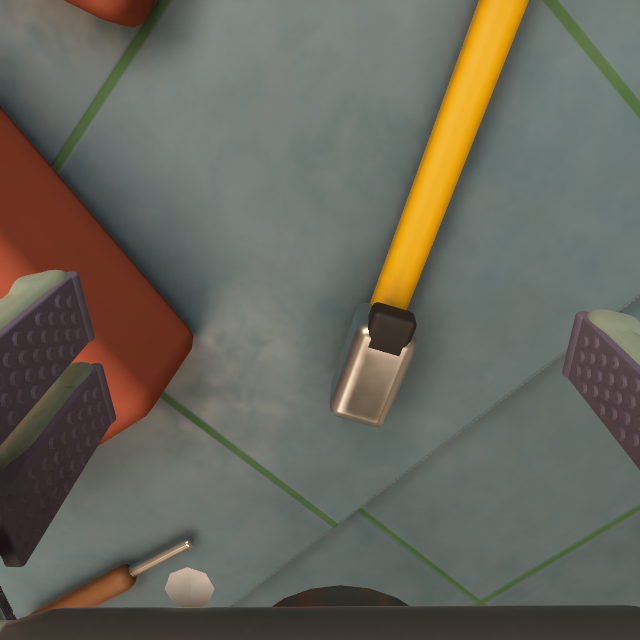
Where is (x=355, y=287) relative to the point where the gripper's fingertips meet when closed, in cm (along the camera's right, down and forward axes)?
(2.7, -3.4, 30.8)

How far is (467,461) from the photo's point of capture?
1.857ft

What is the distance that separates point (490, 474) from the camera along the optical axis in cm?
57.1

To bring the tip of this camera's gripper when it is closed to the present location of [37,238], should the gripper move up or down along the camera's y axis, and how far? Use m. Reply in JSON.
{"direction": "up", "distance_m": 0.062}

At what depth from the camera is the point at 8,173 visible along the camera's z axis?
356 millimetres

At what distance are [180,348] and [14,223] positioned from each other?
0.15 meters

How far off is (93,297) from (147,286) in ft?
0.23

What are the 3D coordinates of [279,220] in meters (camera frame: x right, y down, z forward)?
(-0.033, -0.082, 0.422)

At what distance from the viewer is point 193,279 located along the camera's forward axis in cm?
44.8

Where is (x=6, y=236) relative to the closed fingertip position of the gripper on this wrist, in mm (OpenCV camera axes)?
(-201, -59, 191)

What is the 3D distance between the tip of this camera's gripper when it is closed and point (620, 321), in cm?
6.8

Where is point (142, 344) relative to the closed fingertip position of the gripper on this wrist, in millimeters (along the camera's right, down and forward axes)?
(-136, 12, 251)

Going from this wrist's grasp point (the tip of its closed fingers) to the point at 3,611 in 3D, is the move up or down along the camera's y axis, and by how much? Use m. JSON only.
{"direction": "down", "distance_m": 0.026}

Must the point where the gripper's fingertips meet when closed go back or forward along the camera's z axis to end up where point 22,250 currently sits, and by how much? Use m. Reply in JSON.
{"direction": "forward", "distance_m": 0.196}

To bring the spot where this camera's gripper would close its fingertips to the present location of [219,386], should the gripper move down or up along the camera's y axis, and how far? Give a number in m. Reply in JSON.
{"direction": "down", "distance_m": 0.057}

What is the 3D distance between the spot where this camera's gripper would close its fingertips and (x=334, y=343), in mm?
332

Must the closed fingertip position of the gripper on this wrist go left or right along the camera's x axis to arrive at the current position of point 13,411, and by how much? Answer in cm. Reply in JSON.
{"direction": "left", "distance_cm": 6.2}

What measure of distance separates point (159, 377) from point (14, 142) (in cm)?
20.4

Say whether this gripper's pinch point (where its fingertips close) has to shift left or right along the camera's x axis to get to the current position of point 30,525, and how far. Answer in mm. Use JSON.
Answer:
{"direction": "left", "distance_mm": 62}

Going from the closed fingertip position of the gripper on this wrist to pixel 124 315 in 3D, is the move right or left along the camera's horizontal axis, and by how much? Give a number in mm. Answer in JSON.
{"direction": "left", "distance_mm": 149}
